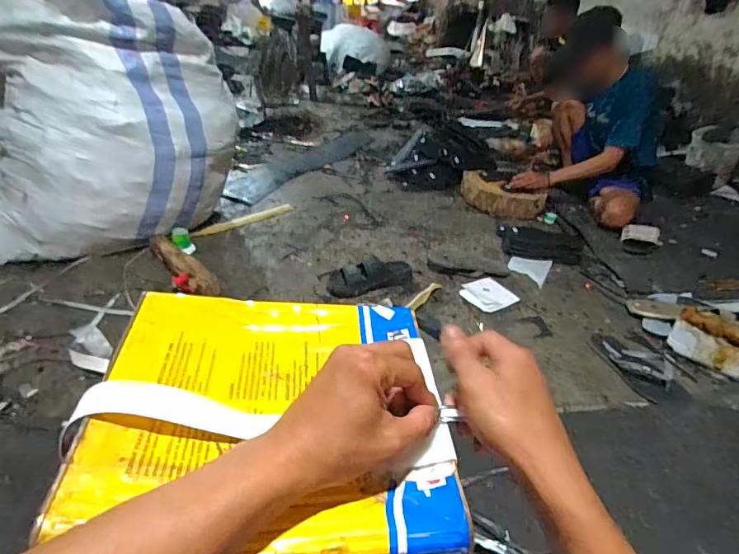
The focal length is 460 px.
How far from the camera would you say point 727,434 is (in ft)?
3.175

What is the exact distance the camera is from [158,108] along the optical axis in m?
1.143

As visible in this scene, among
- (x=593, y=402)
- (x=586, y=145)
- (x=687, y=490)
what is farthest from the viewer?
(x=586, y=145)

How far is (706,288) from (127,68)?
1774 millimetres

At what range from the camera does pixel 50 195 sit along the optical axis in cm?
112.1

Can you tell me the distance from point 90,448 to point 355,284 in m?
1.018

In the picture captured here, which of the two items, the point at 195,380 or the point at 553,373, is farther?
the point at 553,373

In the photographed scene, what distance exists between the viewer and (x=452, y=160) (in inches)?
75.92

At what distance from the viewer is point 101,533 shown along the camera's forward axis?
0.224m

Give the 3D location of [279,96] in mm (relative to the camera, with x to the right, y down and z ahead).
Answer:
(-537, -1071, 2719)

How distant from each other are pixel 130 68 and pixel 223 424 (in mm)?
1050

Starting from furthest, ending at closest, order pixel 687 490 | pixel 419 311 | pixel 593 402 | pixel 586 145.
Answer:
pixel 586 145, pixel 419 311, pixel 593 402, pixel 687 490

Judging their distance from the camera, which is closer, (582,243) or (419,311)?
(419,311)

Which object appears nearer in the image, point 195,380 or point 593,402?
point 195,380

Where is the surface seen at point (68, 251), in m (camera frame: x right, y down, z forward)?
(-0.792, -0.068, 1.206)

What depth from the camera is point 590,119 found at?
71.04 inches

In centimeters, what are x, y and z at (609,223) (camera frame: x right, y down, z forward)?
(87.5, -19.4, 167.1)

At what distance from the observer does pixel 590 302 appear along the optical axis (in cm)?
134.4

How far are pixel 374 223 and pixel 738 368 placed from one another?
1.120 meters

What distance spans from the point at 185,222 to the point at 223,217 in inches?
8.65

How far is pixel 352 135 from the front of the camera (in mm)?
2542

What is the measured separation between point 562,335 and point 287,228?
924mm

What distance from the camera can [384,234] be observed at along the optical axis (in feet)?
5.323
